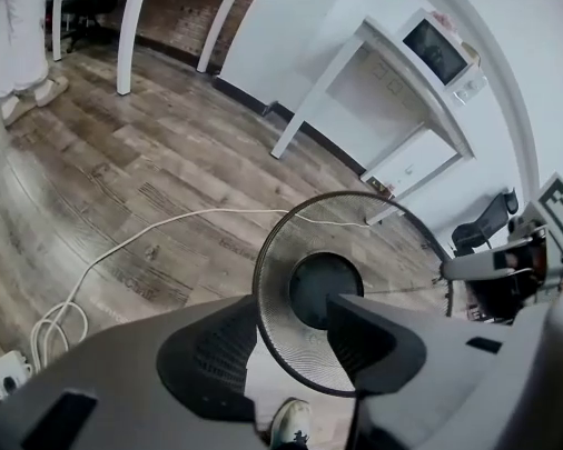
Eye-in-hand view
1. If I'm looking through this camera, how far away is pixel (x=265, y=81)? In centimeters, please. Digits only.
87.1
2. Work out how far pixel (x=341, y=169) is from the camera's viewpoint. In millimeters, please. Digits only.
1255
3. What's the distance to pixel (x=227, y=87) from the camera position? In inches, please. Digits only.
36.7
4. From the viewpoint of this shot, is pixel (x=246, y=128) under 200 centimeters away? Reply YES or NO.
YES
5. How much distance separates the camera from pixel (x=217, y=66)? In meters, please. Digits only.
0.973
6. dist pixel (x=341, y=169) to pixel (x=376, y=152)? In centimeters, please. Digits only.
33.9
